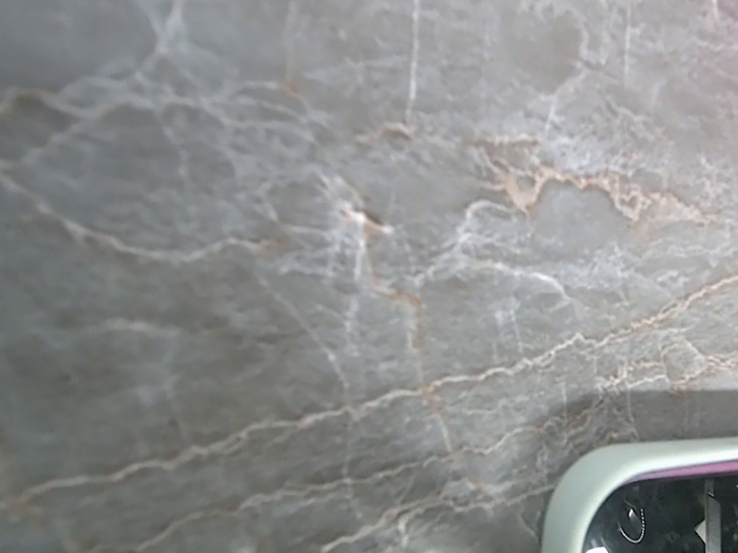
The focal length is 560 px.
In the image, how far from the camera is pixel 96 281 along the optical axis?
3.11 inches

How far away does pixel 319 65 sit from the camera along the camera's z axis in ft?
0.278

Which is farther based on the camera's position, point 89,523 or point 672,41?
point 672,41

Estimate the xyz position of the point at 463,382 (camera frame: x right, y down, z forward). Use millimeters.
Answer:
(16, 16, 89)

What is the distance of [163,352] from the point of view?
3.16 inches

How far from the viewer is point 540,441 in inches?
3.66

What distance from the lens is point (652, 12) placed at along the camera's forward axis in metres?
0.098

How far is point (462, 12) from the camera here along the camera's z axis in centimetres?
8.9

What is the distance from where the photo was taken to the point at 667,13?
9.9cm

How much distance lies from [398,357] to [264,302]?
2.0cm

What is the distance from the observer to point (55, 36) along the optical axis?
78 mm

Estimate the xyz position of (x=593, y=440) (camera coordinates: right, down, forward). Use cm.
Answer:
(4.2, 2.9, 9.6)

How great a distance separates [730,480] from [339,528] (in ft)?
0.238

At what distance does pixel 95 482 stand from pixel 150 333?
0.018 m

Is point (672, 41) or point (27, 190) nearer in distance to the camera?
point (27, 190)

